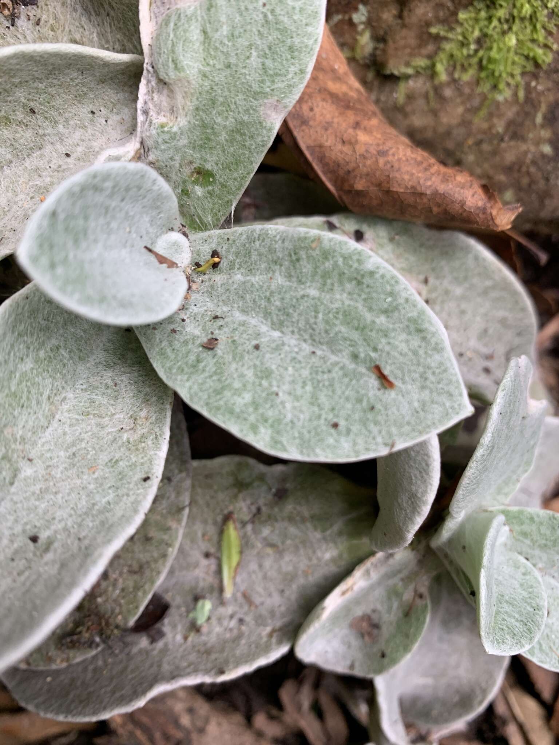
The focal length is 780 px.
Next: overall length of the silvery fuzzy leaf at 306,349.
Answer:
5.6 centimetres end to end.
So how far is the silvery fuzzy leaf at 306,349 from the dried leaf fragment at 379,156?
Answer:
It's about 5.7 centimetres.
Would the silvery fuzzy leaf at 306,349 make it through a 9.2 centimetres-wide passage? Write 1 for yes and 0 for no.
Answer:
1
